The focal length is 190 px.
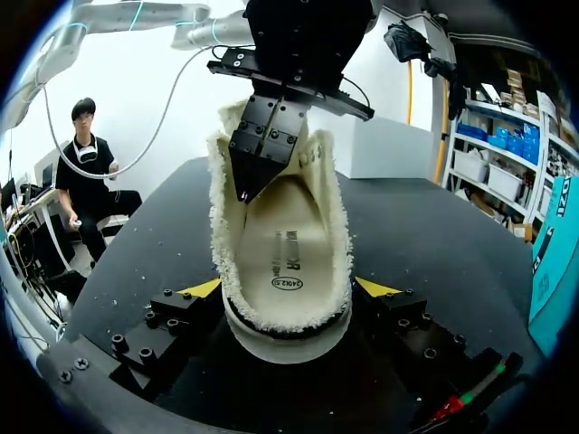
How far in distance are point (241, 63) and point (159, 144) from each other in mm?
1489

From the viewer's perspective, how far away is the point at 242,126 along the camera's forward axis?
4.73 inches

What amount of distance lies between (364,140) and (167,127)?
1.40m

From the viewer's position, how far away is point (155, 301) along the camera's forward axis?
0.06 m

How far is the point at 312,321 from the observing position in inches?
2.86

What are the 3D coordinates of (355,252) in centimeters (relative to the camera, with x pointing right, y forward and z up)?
(6.1, 17.2, -3.6)

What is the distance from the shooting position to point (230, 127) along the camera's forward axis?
0.15 meters

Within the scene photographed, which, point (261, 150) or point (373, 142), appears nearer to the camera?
point (261, 150)

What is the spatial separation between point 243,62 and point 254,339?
171mm

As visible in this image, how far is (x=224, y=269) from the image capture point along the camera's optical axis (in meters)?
0.09

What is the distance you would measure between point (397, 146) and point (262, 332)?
458mm

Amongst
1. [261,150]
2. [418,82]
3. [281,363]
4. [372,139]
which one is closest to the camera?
[281,363]

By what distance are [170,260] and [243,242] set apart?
79mm

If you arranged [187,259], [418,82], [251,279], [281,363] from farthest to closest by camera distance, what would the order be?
[418,82] → [187,259] → [251,279] → [281,363]

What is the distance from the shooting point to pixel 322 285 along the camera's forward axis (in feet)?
0.34

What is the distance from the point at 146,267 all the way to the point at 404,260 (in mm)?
246

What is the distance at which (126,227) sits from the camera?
0.632 feet

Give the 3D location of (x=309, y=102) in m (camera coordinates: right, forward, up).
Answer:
(0.014, 0.124, 0.084)

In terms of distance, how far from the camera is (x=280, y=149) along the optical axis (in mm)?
126

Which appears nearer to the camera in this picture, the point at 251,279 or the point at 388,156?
the point at 251,279

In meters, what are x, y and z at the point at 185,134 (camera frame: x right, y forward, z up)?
(-0.778, 1.163, 0.596)

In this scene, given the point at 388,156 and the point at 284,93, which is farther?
the point at 388,156

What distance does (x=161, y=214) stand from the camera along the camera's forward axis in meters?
0.23
